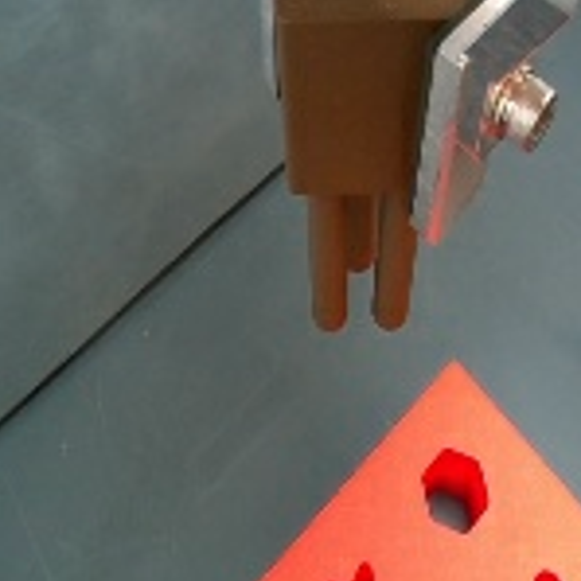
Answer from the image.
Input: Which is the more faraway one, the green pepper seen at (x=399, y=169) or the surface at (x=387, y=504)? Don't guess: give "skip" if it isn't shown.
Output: skip
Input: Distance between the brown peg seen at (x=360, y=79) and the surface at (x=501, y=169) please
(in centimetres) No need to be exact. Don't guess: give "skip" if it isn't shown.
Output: 37 cm.
